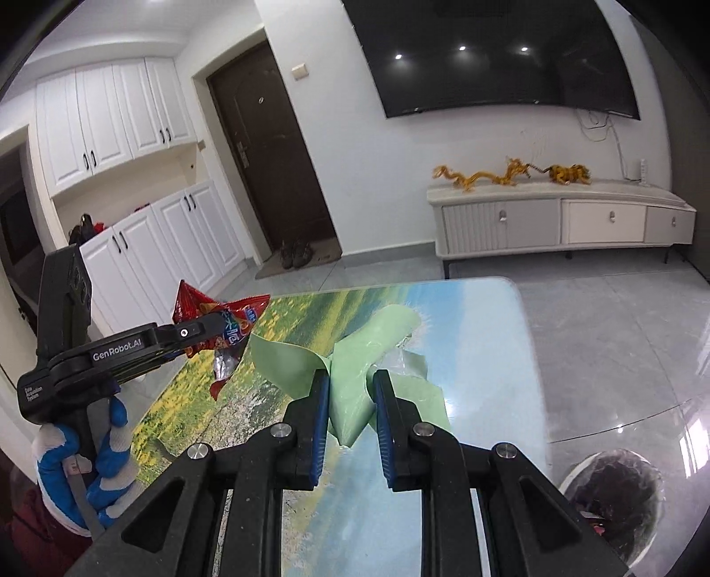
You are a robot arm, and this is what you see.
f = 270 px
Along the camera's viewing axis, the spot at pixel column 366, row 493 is 0.20 metres out.
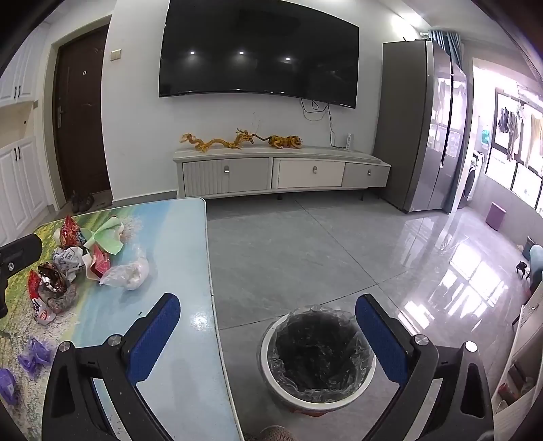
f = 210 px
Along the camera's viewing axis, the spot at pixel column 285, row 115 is 1.43 metres out.
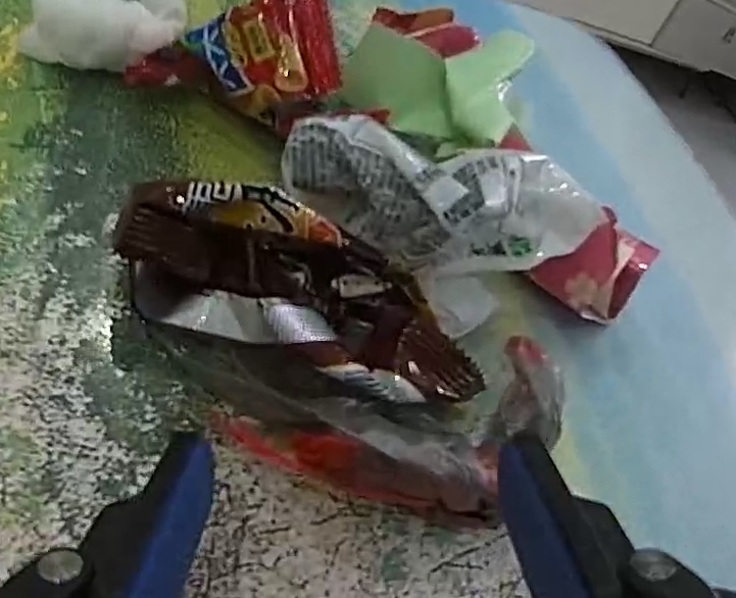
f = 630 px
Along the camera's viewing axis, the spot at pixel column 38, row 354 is 0.14 metres out.
